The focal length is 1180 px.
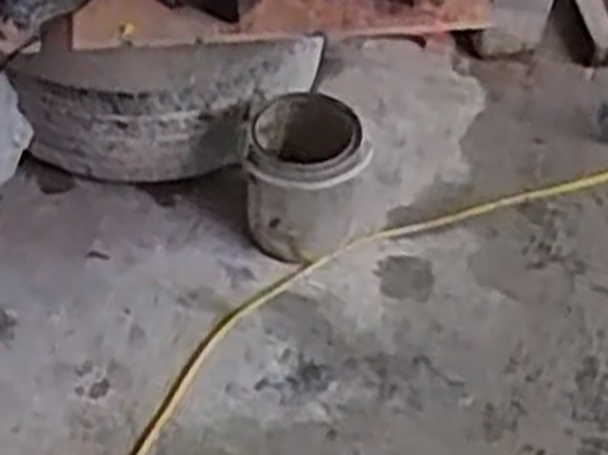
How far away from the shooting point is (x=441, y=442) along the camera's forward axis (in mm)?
1656

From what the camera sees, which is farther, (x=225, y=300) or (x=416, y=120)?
(x=416, y=120)

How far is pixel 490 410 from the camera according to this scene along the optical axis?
66.37 inches

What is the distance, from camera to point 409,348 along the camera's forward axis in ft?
5.771

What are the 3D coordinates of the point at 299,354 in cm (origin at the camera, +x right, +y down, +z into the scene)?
(-0.8, 18.7, 174.2)

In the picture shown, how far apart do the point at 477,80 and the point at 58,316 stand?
0.874 m

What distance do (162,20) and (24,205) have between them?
1.550ft

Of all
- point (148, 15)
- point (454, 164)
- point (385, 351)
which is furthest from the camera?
point (454, 164)

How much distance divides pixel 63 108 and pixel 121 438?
1.738 feet

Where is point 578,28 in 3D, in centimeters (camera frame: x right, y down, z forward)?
(49.9, -36.6, 221.5)

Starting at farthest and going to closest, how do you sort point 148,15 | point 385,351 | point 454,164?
point 454,164 > point 385,351 > point 148,15

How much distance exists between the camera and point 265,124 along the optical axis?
1.821m

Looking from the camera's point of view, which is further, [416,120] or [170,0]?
[416,120]

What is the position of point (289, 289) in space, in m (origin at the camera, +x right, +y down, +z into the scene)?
(-0.023, 0.094, 1.808)

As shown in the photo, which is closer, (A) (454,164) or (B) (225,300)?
(B) (225,300)

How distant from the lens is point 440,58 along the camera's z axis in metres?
2.183

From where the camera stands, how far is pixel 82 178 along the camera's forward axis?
76.46 inches

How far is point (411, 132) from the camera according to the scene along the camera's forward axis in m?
2.048

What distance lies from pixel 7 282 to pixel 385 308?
1.898ft

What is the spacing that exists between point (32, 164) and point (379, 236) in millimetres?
587

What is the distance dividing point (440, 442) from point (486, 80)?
791 millimetres

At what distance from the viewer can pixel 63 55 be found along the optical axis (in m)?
1.719

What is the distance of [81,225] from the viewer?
1.891 metres
